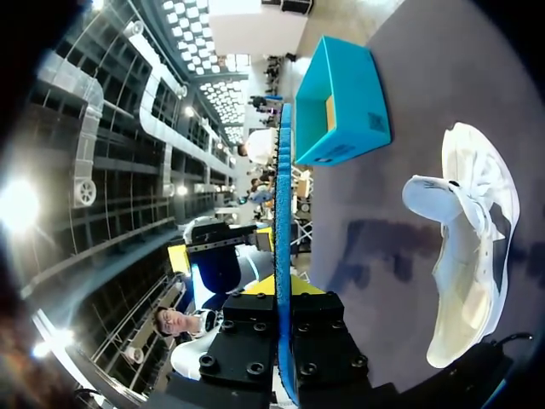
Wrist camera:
Seen from the camera, the surface at (143,125) lies at a depth of 3.54 m.
The surface at (416,313) is at a depth of 0.23 m.
The surface at (134,257) and the surface at (160,83) sit about 5.62 m from each other.
Between the surface at (322,60) and the surface at (306,61), the object deeper in the scene is the surface at (306,61).
Measured from the camera, the surface at (134,257) is 3.61 m away.
For the surface at (419,298) versus the surface at (160,83), the deeper object is the surface at (160,83).
The surface at (143,125) and the surface at (306,61) sit about 4.73 m from each other.
